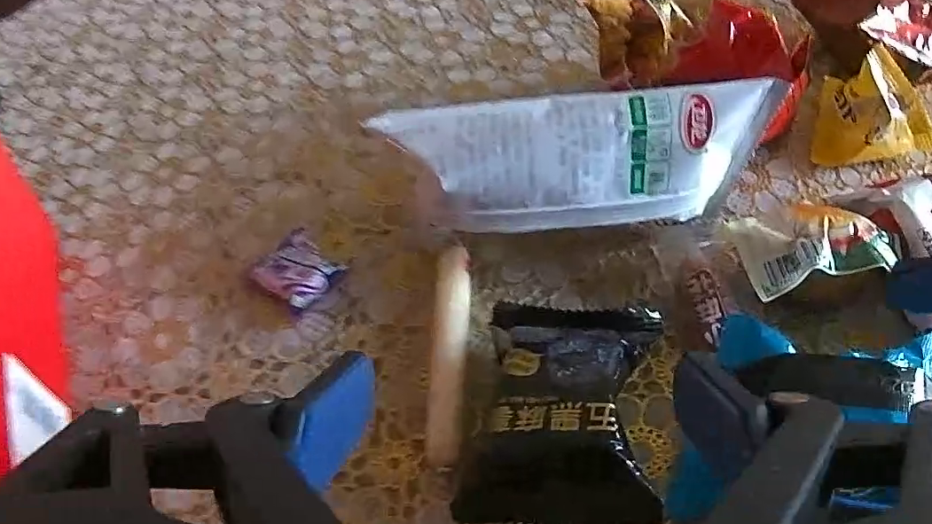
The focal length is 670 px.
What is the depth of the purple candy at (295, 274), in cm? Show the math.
Actual size ≈ 2.4 cm
Endpoints: (274, 299), (318, 248)
Size in the image = sqrt((318 - 274)^2 + (299 - 248)^2) = 67 px
Depth = focal length * actual size / size in the image = 670 * 2.4 / 67 = 24.0 cm
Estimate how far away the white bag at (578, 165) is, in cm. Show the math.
Actual size ≈ 4.3 cm
Endpoints: (573, 92), (584, 228)
Size in the image = sqrt((584 - 573)^2 + (228 - 92)^2) = 136 px
Depth = focal length * actual size / size in the image = 670 * 4.3 / 136 = 21.2 cm
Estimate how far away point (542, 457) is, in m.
0.166
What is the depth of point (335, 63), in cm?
32.5
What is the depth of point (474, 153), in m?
0.199
